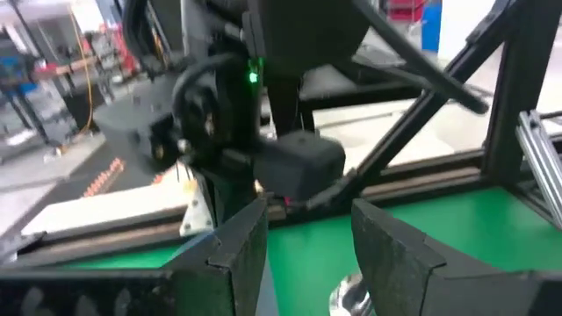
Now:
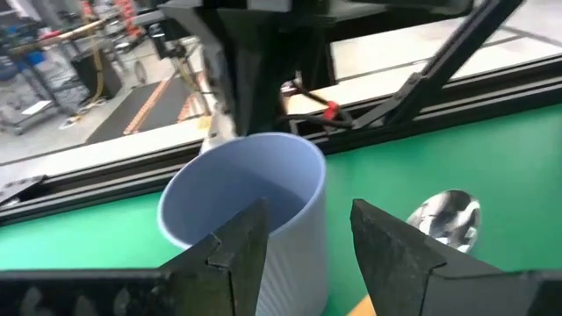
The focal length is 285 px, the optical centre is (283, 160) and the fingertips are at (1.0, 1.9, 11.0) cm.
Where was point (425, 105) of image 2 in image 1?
[366, 187]
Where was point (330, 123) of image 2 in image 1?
[288, 204]
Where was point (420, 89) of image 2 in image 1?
[357, 180]
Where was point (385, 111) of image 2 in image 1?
[330, 195]
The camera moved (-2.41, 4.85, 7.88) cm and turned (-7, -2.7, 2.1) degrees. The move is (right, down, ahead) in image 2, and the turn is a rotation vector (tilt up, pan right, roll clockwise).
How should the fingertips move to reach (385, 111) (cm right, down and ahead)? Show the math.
In image 1: (330, 195)
Lens distortion: small
Without the rotation = (330, 195) rotated by (7, 2.7, -2.1) degrees = (344, 158)
Shift in y = 158 - 111 = 47 px
Pixels from centre = 158 - 160 = -2 px
Depth = (focal length * move down - pixels from centre * move ahead) / shift = (285 * 4.85 - (-2) * 7.88) / 47 = (1382.25 - (-15.76)) / 47 = 1398.01 / 47 = 29.7 cm
Right of the camera: about 10.8 cm
Down from the camera: about -5.2 cm
Offset = (right, down, depth) - fingertips = (10.8, -5.2, 29.7) - (1.0, 1.9, 11.0) = (9.8, -7.1, 18.7) cm
Between the fingers? no
